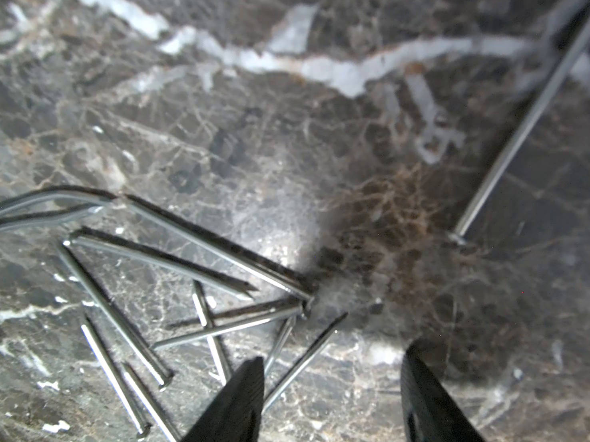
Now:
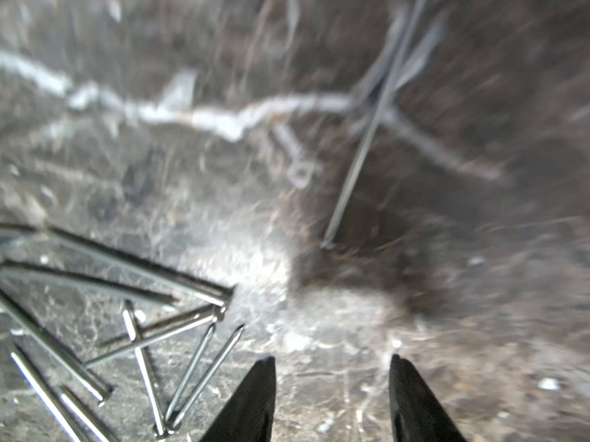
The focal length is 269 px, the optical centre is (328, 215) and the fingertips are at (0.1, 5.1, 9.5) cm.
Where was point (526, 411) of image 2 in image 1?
out of view
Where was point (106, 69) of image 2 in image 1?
[208, 3]
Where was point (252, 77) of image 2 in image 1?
[391, 8]
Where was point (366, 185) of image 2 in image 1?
[524, 163]
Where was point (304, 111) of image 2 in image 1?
[455, 57]
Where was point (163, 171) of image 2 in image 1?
[258, 135]
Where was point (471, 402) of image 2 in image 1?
out of view
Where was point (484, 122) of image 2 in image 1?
out of view
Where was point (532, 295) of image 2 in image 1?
out of view
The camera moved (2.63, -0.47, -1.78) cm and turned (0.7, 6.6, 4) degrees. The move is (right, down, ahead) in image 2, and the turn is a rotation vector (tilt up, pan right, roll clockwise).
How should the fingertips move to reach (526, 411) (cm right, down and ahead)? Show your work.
Match in image 1: out of view, so can't triangulate
Depth by eye ≈ 11.9 cm
Right of the camera ≈ 8.8 cm
Down from the camera ≈ 8.1 cm
Offset = (right, down, depth) − fingertips = (8.8, 8.1, 11.9) − (0.1, 5.1, 9.5) = (8.7, 3.0, 2.4) cm
Between the fingers? no
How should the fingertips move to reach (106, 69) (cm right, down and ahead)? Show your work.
Match in image 1: (208, 3)
Lens distortion: small
With the camera's turn undone = (208, 3) rotated by (-0.7, -6.6, -4) degrees = (154, 5)
Parallax in y = 5 − 69 = -64 px
Pixels from centre = 5 − 215 = -210 px
Depth = (focal length × move down − pixels from centre × move ahead) ÷ parallax = (269 × (-0.47) − (-210) × (-1.78)) ÷ (-64) = (-126.43 − 373.8) ÷ (-64) = -500.23 ÷ (-64) = 7.8 cm
Right of the camera ≈ -6.5 cm
Down from the camera ≈ -4.0 cm
Offset = (right, down, depth) − fingertips = (-6.5, -4.0, 7.8) − (0.1, 5.1, 9.5) = (-6.6, -9.1, -1.7) cm
Between the fingers? no
